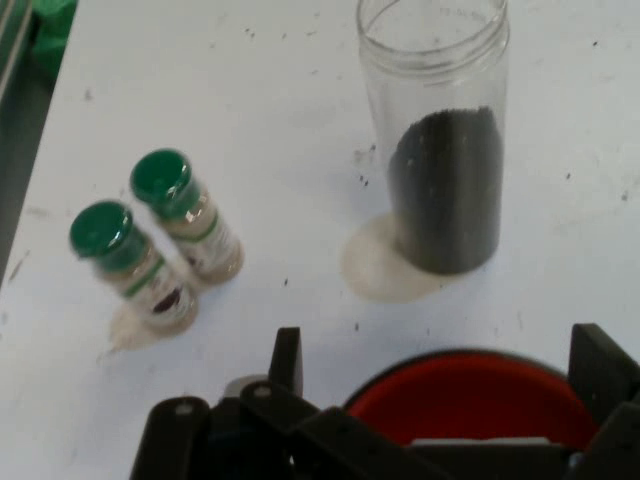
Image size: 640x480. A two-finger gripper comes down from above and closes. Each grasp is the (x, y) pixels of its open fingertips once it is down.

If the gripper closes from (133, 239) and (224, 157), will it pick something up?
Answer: No

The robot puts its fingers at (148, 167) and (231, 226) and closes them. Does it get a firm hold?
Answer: Yes

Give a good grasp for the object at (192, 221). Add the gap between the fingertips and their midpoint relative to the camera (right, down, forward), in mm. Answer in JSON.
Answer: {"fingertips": [[119, 200], [239, 213]], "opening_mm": 86, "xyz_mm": [-88, -21, 375]}

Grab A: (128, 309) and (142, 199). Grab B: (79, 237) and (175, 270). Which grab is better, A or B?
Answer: B

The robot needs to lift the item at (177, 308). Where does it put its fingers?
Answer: [[64, 265], [185, 253]]

